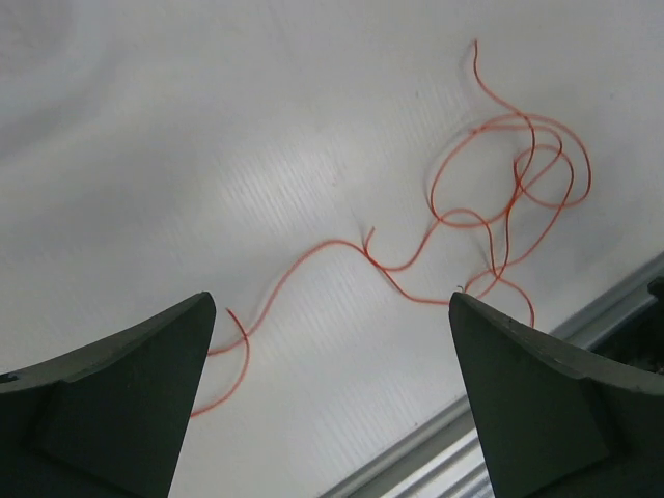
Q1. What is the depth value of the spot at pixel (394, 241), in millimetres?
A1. 322 millimetres.

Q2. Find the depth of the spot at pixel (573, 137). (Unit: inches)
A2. 14.2 inches.

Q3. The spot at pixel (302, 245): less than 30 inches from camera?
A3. Yes.

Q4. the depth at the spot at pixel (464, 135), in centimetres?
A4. 32.7 centimetres.

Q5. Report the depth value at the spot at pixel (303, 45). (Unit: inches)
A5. 11.1 inches.

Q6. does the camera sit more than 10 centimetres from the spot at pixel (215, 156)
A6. Yes.

